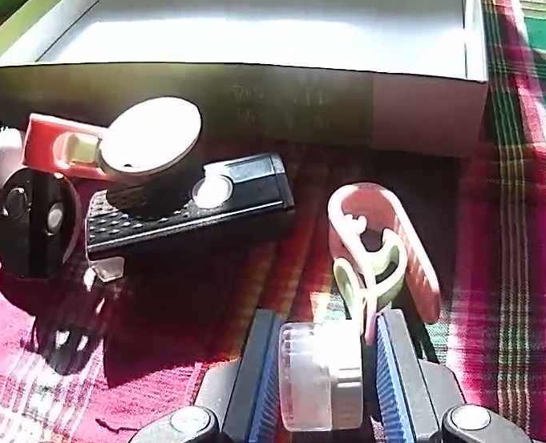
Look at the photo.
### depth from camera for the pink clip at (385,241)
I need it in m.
0.137 metres

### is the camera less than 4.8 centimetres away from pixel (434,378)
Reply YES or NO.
NO

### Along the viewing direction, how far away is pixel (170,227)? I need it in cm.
14.3 centimetres

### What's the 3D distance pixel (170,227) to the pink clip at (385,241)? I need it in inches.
2.5 inches

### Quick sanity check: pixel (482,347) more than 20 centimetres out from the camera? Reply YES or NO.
NO

